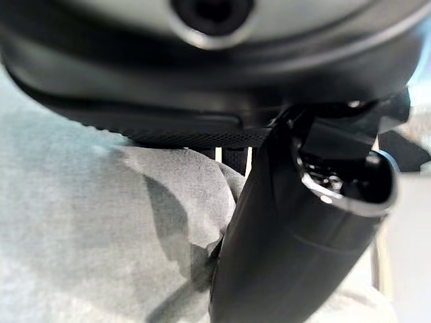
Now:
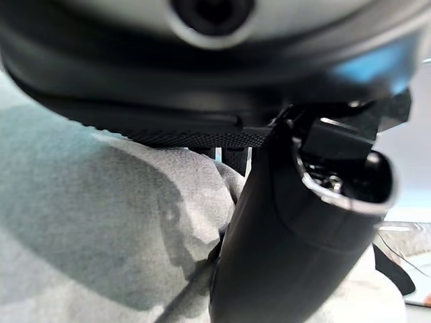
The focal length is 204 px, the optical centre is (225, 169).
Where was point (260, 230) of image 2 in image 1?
on the gripper
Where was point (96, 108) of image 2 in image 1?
on the gripper
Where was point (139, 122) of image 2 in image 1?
on the gripper
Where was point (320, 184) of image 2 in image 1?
on the gripper
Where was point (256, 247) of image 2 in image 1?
on the gripper
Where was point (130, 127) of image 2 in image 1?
on the gripper
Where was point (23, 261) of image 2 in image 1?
out of view
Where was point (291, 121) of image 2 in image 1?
on the gripper
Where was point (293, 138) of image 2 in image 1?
on the gripper
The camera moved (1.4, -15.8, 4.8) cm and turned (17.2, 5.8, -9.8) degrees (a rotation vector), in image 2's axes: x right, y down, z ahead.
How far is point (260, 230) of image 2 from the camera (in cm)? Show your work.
Match in image 1: it moves with the camera, so can't triangulate
Depth ≈ 7.1 cm
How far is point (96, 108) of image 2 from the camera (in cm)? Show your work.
Match in image 1: it moves with the camera, so can't triangulate
Depth ≈ 6.3 cm
